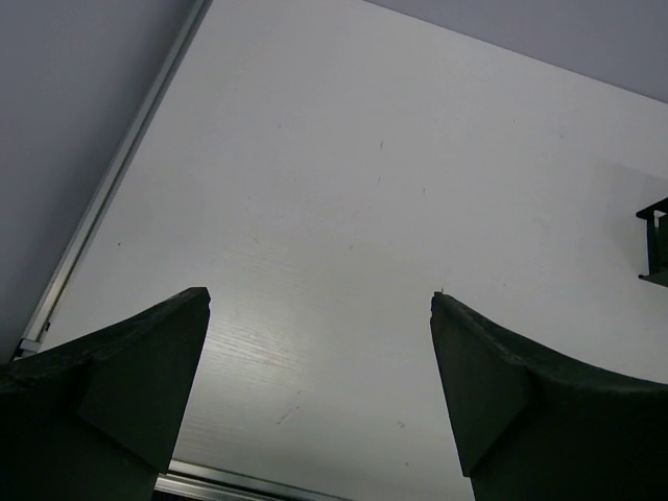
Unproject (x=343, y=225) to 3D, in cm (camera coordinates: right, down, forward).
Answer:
(1.3, -3.6, 51.8)

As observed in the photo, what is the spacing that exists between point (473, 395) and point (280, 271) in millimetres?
395

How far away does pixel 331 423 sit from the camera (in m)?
0.44

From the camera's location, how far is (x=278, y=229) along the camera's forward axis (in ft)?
1.65

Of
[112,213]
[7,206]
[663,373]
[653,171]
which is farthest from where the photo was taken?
[653,171]

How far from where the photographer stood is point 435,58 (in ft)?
2.10

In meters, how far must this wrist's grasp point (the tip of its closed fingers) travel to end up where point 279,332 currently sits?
0.33

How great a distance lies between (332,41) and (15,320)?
0.55 meters

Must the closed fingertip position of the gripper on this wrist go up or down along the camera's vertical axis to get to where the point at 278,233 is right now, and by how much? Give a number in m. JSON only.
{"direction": "up", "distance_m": 0.042}

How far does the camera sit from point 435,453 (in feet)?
1.47

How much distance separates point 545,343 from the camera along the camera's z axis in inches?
20.11

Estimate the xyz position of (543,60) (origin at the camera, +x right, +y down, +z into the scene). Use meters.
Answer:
(0.353, -0.327, 0.683)

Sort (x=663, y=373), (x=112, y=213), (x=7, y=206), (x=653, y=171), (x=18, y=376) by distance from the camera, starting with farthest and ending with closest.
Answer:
(x=653, y=171) → (x=663, y=373) → (x=112, y=213) → (x=7, y=206) → (x=18, y=376)

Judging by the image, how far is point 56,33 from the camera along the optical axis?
0.40 metres

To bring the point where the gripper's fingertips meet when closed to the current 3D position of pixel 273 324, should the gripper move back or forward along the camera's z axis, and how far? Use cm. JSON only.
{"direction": "forward", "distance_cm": 31.5}

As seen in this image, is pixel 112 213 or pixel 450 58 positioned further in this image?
pixel 450 58

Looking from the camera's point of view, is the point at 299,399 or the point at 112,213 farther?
the point at 112,213

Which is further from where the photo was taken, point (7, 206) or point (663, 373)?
point (663, 373)

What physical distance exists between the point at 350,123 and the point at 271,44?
171 millimetres

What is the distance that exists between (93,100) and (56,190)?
0.12m

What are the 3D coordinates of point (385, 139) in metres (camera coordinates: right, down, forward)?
(0.072, -0.161, 0.573)

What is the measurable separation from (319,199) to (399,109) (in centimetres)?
19.4

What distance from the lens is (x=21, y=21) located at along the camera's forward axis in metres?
0.36

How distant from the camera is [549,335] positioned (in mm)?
516

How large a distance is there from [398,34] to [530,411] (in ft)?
2.25

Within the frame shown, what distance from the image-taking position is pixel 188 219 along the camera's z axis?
19.16 inches

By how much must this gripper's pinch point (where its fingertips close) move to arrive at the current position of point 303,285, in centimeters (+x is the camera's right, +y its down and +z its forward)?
(-3.0, 2.0, 33.5)
